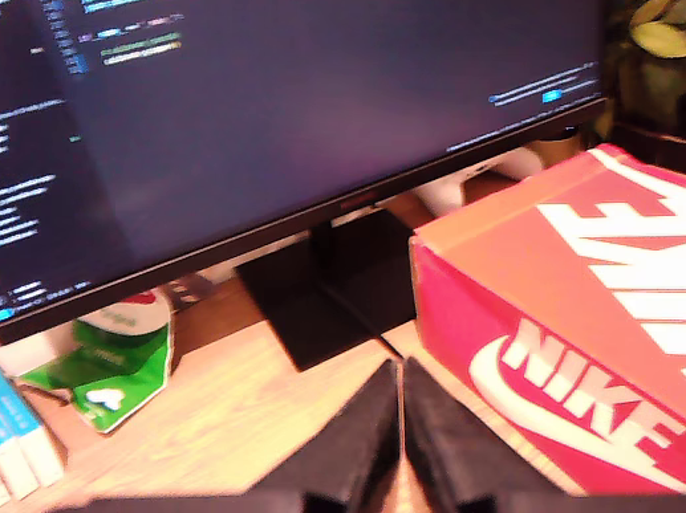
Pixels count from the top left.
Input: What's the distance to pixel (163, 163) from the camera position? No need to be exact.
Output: about 42 centimetres
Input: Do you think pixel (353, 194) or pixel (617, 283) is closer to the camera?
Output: pixel (617, 283)
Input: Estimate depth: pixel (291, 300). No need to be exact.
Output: about 58 centimetres
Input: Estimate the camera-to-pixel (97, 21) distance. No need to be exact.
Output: about 37 centimetres
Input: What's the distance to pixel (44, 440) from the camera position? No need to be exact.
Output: about 45 centimetres
